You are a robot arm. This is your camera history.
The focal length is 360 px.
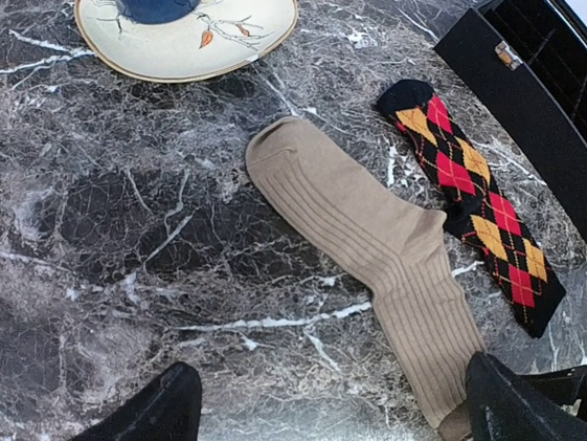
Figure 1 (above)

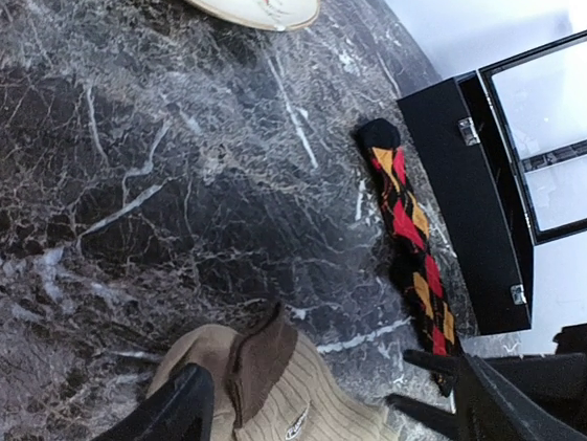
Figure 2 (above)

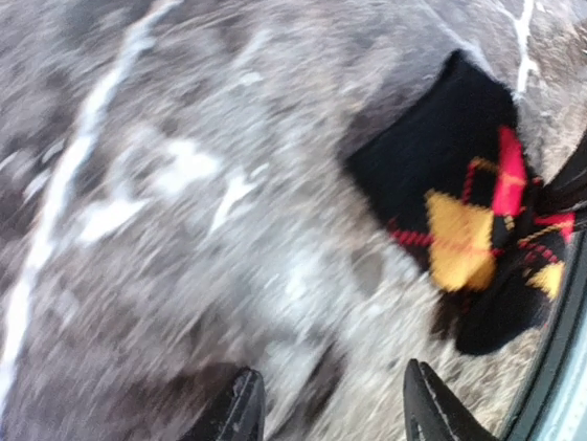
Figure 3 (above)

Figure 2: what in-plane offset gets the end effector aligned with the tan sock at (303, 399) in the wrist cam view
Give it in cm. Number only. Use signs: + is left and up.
[1.4, -8.0]

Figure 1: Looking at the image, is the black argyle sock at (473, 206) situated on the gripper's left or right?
right

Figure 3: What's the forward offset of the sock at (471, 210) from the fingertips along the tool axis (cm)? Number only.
5.5

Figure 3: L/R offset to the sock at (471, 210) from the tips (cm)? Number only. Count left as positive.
-5.4

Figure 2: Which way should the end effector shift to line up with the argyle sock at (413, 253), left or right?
right

